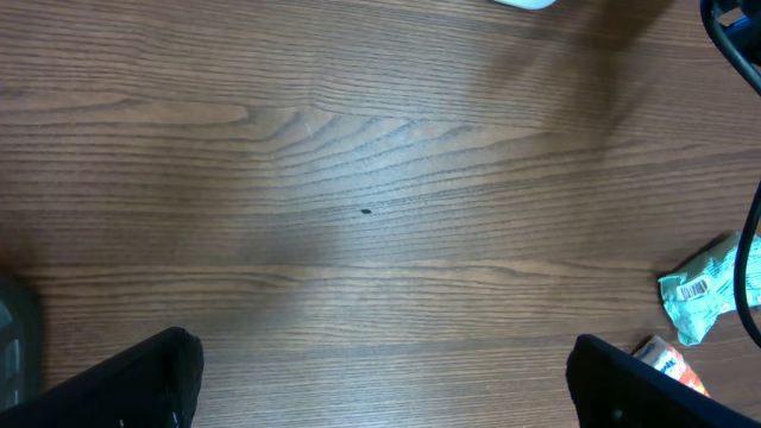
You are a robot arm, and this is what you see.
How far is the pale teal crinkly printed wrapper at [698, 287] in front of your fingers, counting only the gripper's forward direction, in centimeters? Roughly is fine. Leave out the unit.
24
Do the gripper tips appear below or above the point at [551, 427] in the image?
above
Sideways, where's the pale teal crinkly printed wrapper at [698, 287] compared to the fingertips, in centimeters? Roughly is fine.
31 right
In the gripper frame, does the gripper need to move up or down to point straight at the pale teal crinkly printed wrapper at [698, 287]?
down
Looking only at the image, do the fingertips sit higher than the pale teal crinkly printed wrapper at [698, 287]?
no
